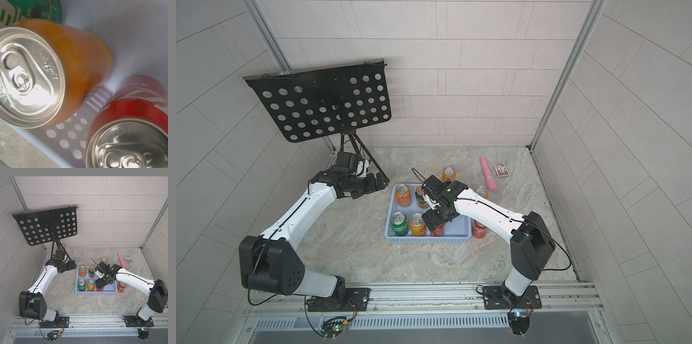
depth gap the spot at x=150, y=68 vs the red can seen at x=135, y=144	9.5 cm
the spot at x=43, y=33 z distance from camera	10.6 cm
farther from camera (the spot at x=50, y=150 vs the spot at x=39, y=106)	the spot at x=50, y=150
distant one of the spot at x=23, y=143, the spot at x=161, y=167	the spot at x=23, y=143
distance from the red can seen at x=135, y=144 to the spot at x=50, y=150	8.5 cm
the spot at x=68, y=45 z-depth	11.2 cm
